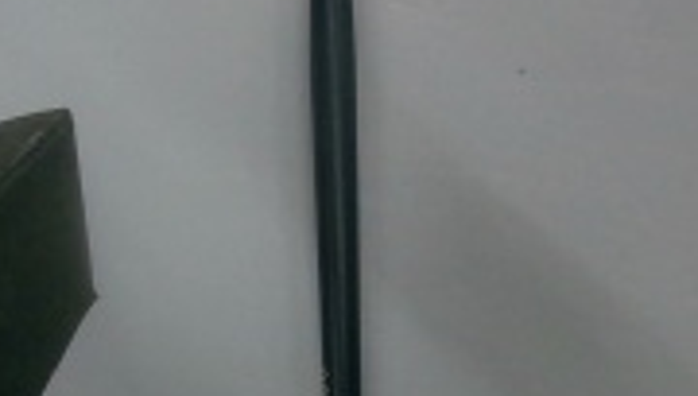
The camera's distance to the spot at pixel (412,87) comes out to 15 cm.
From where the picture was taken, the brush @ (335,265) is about 15 cm away.
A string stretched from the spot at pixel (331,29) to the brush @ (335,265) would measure 4 cm.
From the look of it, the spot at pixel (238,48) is 16 cm from the camera.
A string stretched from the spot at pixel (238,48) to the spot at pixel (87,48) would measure 3 cm.
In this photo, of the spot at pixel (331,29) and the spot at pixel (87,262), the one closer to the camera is the spot at pixel (87,262).
